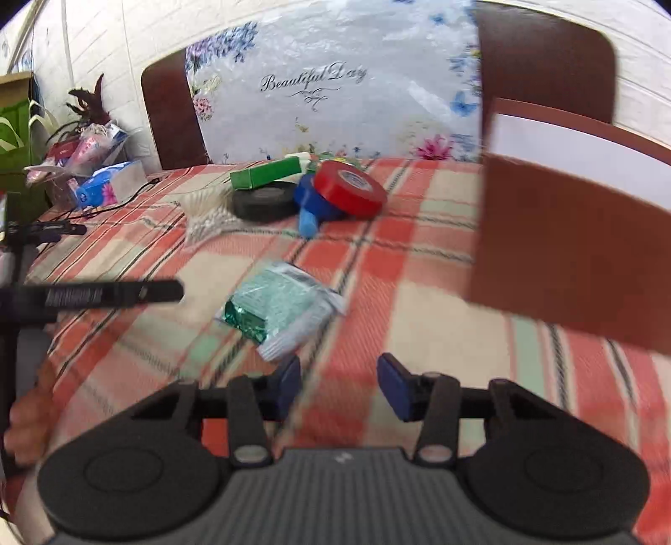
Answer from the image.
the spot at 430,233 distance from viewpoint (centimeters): 25.8
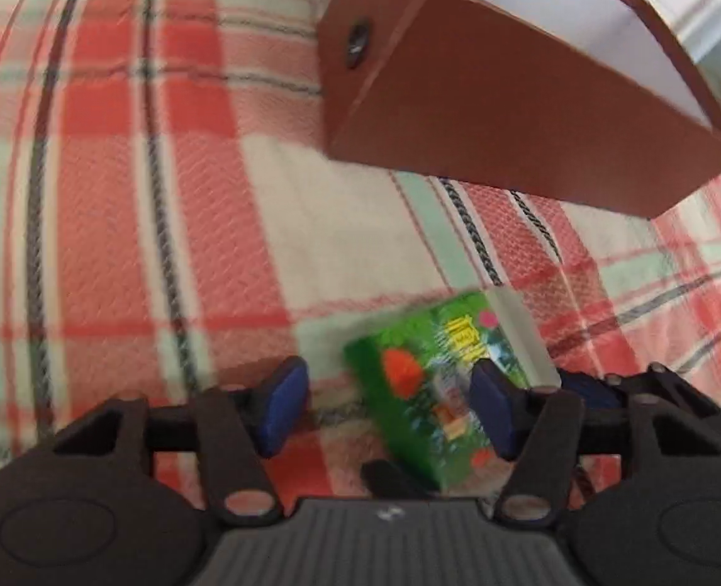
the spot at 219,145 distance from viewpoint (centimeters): 18.8
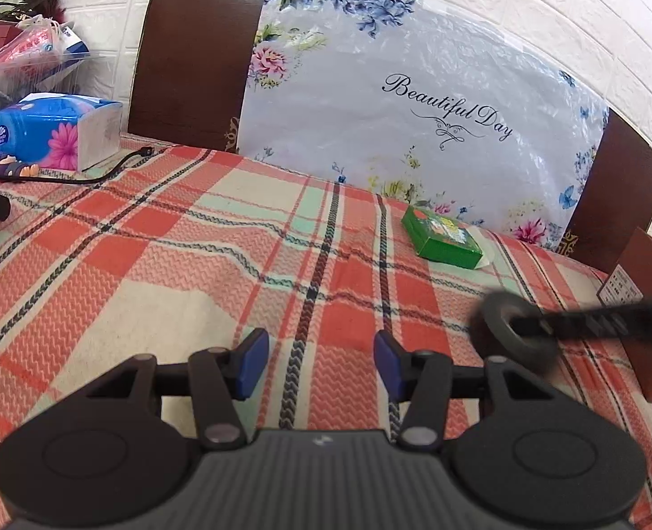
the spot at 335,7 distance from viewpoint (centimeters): 28.9
